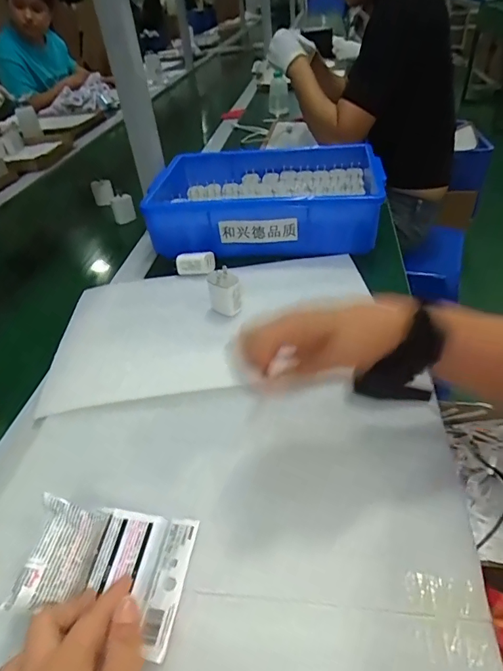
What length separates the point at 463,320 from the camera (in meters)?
0.343

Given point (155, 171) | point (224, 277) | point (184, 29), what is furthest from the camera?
point (184, 29)

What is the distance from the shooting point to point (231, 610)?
1.021 feet

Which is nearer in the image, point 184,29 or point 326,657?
point 326,657

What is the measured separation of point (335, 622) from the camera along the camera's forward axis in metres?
0.300

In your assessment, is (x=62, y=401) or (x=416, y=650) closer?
(x=416, y=650)

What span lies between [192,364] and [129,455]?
0.132 m

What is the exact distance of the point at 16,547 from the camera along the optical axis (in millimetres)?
363

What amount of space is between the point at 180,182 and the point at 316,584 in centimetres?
68.5

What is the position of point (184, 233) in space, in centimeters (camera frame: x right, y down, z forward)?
(-10.3, -15.8, 67.3)

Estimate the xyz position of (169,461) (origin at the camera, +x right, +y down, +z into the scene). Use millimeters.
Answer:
(-76, 118, 404)

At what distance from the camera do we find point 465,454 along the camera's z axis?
2.729 ft

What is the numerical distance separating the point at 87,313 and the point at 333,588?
0.460 metres

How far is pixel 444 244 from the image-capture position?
52.00 inches

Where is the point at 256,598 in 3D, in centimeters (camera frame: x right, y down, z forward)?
(0.4, 19.2, 31.6)

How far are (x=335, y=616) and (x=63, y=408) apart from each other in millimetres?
331

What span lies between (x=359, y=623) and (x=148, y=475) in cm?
21.0

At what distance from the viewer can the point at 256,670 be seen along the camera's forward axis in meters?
0.284

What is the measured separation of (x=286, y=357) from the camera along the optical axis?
325 mm

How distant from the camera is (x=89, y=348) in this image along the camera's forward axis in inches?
20.83

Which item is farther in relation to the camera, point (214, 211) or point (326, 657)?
point (214, 211)

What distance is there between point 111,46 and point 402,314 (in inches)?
24.40

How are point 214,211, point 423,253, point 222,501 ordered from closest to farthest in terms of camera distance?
point 222,501 < point 214,211 < point 423,253
